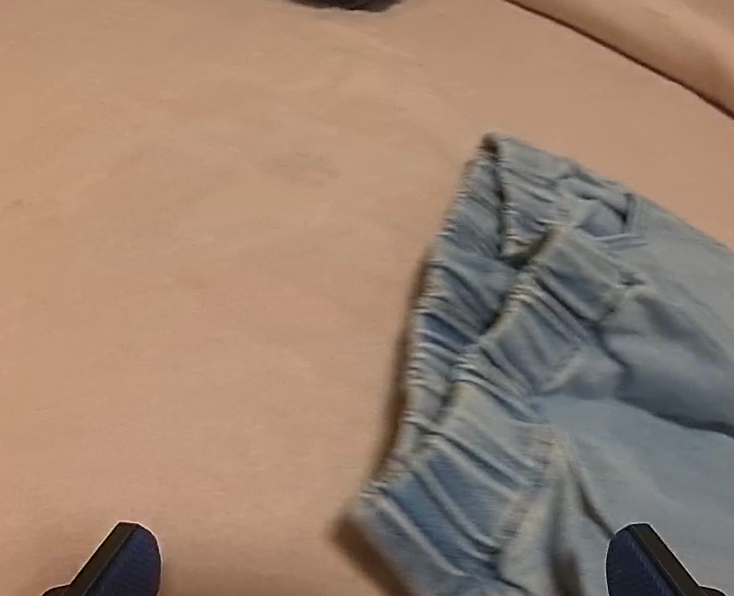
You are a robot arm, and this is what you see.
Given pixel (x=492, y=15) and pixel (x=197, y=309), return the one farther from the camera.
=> Pixel (x=492, y=15)
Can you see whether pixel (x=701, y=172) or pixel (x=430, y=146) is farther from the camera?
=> Pixel (x=701, y=172)
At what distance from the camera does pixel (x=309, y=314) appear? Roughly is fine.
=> 8 in
